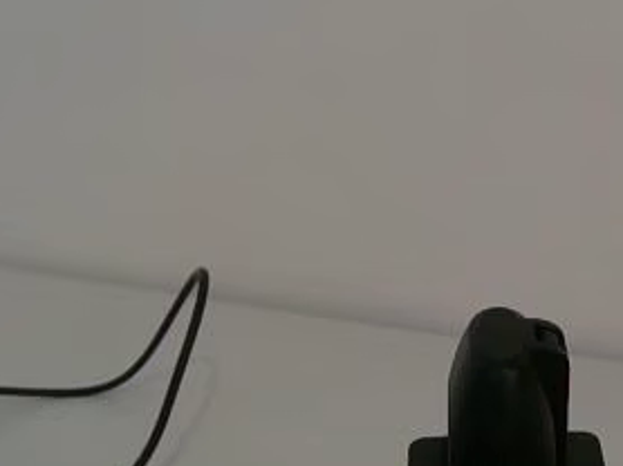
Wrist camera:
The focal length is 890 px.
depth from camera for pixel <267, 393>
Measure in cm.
52.0 centimetres
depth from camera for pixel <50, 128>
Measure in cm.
63.7 centimetres
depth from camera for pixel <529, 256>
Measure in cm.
54.8 centimetres
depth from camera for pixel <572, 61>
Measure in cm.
48.5 centimetres
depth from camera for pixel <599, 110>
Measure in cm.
49.2 centimetres
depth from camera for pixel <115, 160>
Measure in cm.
62.9 centimetres
